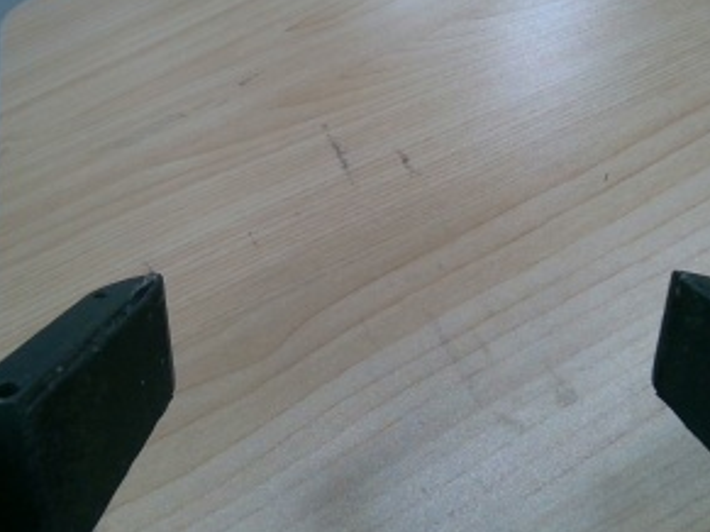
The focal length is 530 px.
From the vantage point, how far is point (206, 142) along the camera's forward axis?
0.776ft

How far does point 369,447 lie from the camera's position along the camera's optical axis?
0.484 ft

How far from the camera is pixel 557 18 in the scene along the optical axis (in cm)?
22.8

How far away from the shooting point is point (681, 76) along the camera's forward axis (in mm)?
194

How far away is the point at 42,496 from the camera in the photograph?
63 mm

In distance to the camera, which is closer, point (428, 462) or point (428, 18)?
point (428, 462)

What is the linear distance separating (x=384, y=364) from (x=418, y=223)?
53mm

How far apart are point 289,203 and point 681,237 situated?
134 millimetres

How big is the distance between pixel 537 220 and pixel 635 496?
86mm

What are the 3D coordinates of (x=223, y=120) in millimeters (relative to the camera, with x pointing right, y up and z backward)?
(-60, 67, -242)

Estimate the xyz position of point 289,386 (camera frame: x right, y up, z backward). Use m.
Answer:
(-0.020, -0.037, -0.163)

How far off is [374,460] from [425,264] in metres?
0.064

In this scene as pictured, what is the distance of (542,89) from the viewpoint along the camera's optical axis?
8.16 inches

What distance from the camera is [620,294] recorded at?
155 mm

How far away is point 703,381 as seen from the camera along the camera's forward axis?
86 millimetres

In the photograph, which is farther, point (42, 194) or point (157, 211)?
point (42, 194)

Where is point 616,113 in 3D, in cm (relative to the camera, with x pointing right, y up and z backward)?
(9.5, 5.6, -19.2)

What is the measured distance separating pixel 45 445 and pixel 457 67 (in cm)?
21.1

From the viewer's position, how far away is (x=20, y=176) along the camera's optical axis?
254 mm

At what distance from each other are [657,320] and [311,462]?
0.346 feet

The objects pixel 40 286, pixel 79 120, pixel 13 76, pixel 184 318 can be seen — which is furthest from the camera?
pixel 13 76

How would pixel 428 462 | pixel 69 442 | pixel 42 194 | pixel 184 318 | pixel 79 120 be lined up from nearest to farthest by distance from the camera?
1. pixel 69 442
2. pixel 428 462
3. pixel 184 318
4. pixel 42 194
5. pixel 79 120
